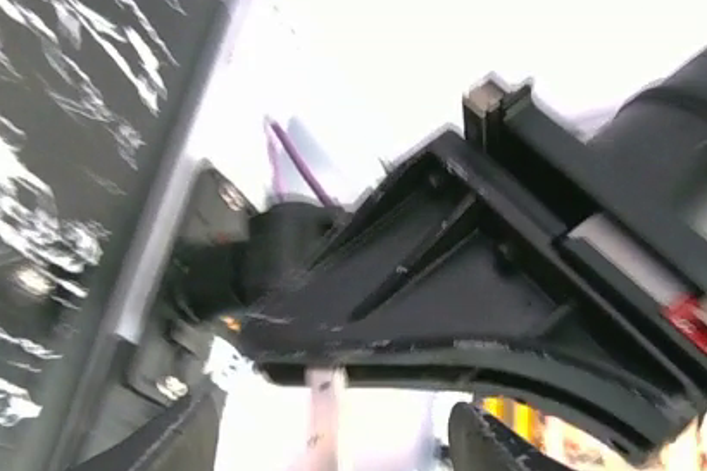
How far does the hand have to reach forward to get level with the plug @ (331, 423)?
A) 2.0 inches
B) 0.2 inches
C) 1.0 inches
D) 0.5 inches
C)
